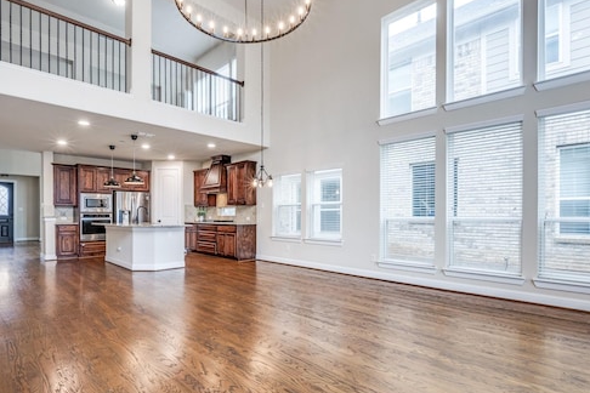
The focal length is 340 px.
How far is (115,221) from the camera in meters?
8.95

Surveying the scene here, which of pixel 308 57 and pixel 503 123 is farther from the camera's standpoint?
pixel 308 57

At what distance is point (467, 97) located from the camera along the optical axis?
4.83 metres

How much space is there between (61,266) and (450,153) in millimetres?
7471

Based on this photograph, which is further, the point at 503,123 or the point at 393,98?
the point at 393,98

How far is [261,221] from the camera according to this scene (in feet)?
26.0

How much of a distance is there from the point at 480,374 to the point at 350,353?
0.87m

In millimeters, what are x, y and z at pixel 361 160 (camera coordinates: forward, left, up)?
(5884, -1127, 602)

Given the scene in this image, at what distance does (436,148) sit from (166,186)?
24.4 ft

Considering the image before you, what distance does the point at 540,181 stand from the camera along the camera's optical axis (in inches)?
163

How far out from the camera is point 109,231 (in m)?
7.29

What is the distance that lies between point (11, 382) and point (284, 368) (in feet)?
5.58

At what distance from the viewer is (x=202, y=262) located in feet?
23.9

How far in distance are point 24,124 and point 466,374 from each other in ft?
23.0

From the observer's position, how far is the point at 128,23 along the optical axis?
18.5 ft

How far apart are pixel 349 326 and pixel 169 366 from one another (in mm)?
1669

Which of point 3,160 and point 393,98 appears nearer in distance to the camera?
point 393,98

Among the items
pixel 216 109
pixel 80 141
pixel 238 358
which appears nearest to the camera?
pixel 238 358

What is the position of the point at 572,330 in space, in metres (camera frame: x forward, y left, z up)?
(3.17, -2.58, -1.26)

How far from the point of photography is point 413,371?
225 centimetres

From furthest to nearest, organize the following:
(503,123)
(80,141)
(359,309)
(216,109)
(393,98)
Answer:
(216,109), (80,141), (393,98), (503,123), (359,309)

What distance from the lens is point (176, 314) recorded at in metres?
3.40

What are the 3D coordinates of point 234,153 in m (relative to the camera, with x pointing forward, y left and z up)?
(8.47, 1.54, 1.07)
